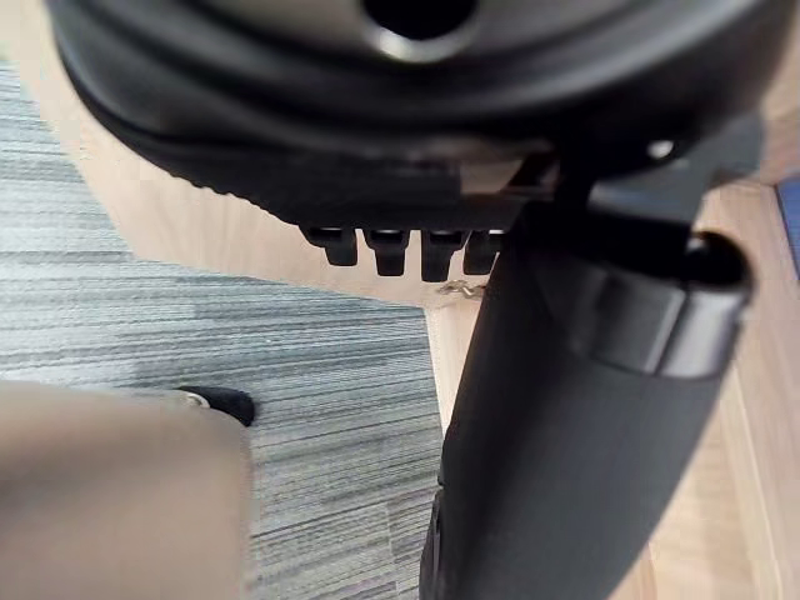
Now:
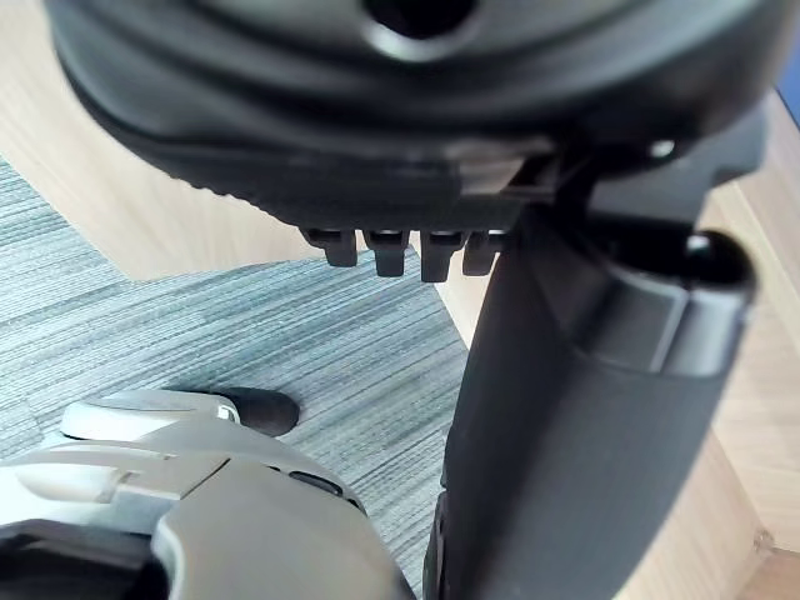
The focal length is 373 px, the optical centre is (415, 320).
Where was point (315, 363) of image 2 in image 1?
[286, 392]
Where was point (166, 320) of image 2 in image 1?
[157, 303]
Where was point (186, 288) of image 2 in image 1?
[190, 278]
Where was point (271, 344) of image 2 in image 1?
[250, 359]
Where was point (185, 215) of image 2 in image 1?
[213, 223]
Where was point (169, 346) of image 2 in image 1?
[149, 330]
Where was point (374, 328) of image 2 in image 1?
[356, 375]
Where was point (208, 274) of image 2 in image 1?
[215, 271]
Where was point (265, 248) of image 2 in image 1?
[279, 270]
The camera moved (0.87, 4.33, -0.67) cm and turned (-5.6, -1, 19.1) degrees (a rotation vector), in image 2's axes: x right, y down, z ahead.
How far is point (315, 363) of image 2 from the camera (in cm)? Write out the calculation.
Same point in image 1: (286, 392)
Lens distortion: small
Corrected for the turn = (286, 392) rotated by (5.6, 1, -19.1) degrees = (319, 391)
Parallax in y = 391 - 363 = 28 px
Pixels from centre = 391 - 320 = 71 px
Depth = (focal length * move down - pixels from centre * move ahead) / parallax = (373 * 4.33 - 71 * (-0.67)) / 28 = (1615.09 - (-47.57)) / 28 = 1662.66 / 28 = 59.4 cm
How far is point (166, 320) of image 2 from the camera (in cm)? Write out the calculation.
Same point in image 1: (157, 303)
Lens distortion: small
Corrected for the turn = (157, 303) rotated by (5.6, 1, -19.1) degrees = (169, 351)
Parallax in y = 351 - 320 = 31 px
Pixels from centre = 351 - 320 = 31 px
Depth = (focal length * move down - pixels from centre * move ahead) / parallax = (373 * 4.33 - 31 * (-0.67)) / 31 = (1615.09 - (-20.77)) / 31 = 1635.86 / 31 = 52.8 cm
